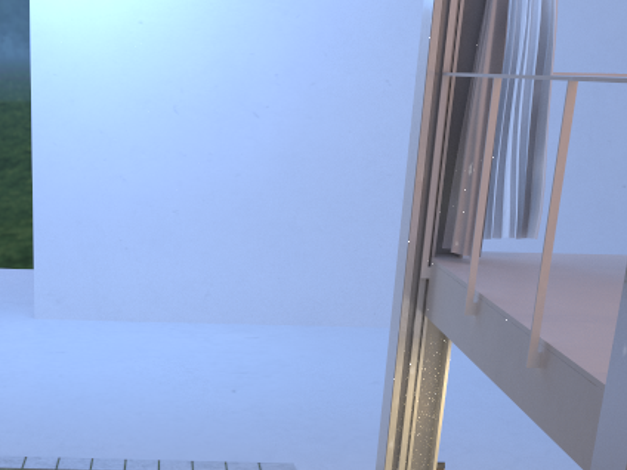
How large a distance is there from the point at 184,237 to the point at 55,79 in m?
1.49

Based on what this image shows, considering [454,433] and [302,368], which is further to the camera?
[302,368]

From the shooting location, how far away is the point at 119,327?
965 cm

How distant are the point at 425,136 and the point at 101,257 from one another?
647 centimetres

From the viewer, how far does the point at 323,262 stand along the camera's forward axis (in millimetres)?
10028

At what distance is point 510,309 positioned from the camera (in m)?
2.92

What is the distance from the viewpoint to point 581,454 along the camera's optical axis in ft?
7.49

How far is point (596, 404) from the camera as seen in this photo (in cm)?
224

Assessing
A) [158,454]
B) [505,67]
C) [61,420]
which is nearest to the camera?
[505,67]

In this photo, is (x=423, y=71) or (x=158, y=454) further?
(x=158, y=454)

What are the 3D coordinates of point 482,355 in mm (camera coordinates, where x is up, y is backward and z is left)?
(-292, -3039, -404)

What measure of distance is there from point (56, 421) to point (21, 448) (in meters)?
0.56

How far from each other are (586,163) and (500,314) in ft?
24.4

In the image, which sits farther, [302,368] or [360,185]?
[360,185]

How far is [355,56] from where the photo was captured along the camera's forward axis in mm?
9874

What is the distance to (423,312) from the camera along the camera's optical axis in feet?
12.3

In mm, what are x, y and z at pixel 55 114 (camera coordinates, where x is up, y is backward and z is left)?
(881, -9664, 1950)

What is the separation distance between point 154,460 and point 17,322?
3766 millimetres

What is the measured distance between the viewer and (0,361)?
327 inches

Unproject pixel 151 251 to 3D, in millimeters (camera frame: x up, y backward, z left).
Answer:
(-129, -9863, 1264)

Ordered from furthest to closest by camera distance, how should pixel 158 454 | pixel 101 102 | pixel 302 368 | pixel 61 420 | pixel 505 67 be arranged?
pixel 101 102 > pixel 302 368 > pixel 61 420 > pixel 158 454 > pixel 505 67

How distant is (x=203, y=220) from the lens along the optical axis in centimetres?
988

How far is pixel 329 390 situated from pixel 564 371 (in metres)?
5.58
